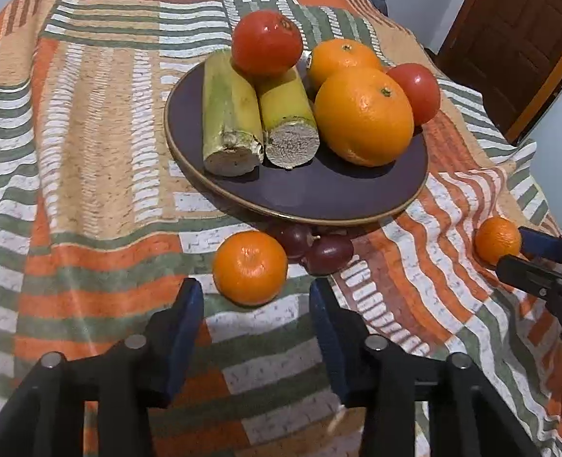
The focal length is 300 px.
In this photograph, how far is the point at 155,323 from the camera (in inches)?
3.42

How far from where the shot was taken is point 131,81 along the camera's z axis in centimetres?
19.4

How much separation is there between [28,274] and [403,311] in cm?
20.8

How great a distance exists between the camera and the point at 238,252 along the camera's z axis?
0.419ft

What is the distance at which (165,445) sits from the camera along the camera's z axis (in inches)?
3.74

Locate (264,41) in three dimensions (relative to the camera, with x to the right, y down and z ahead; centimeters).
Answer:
(-0.8, -10.8, 14.8)

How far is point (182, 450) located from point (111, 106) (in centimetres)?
21.8

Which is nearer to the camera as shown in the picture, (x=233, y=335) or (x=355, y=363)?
(x=355, y=363)

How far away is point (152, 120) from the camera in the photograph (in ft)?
0.59

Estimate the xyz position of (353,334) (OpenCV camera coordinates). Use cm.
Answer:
(2.2, 3.2, 8.4)

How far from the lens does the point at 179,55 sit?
0.23 meters

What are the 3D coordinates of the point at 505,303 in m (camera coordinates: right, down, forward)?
(0.152, 0.053, 0.153)

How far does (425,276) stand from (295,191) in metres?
0.09

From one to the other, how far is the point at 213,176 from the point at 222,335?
81 mm

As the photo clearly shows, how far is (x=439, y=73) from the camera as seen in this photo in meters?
0.38

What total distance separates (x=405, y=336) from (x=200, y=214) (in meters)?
0.13

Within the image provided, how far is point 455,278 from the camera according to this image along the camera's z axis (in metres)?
0.16

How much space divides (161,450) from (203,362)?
0.05m

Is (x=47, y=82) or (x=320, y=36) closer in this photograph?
(x=47, y=82)

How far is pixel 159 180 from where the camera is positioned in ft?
0.51

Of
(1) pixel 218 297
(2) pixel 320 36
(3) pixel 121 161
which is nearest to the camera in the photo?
(1) pixel 218 297

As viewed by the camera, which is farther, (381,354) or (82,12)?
(82,12)

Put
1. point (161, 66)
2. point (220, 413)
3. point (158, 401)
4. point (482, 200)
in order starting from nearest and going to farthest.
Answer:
1. point (158, 401)
2. point (220, 413)
3. point (482, 200)
4. point (161, 66)
